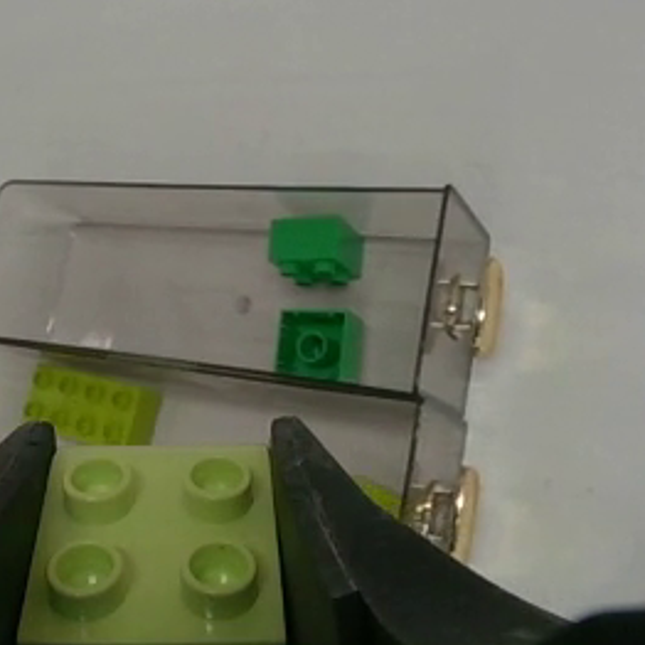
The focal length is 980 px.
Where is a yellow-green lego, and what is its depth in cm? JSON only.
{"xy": [109, 412], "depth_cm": 45.2}
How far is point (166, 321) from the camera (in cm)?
47.4
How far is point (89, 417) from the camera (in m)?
0.46
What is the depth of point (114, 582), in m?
0.11
